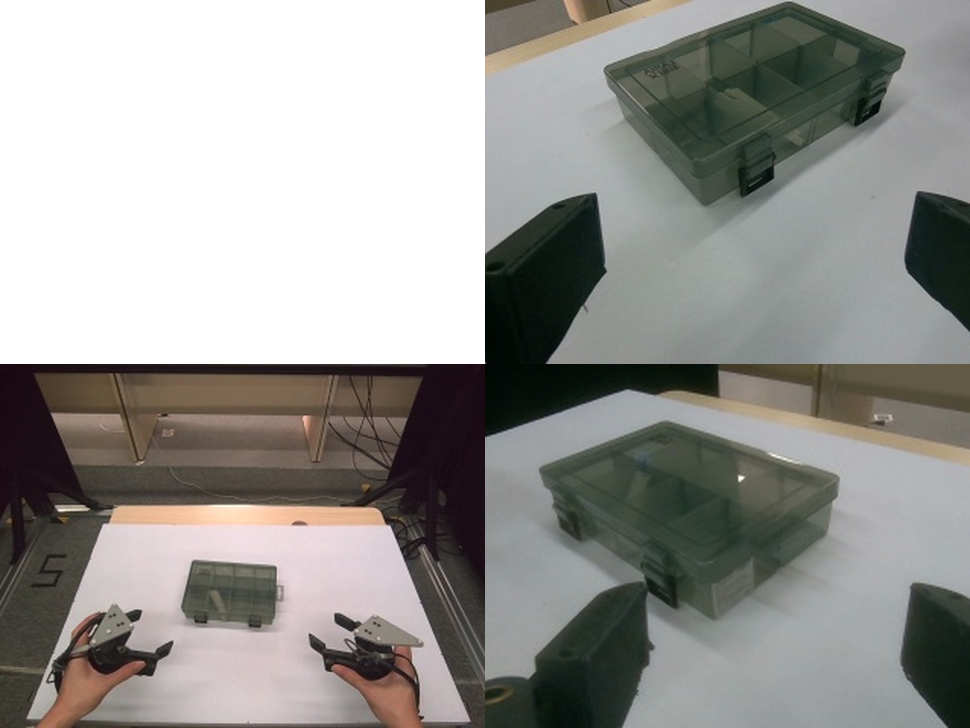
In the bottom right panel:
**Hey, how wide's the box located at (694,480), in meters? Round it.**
Roughly 0.21 m.

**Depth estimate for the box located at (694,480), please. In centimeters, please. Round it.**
Roughly 30 cm.

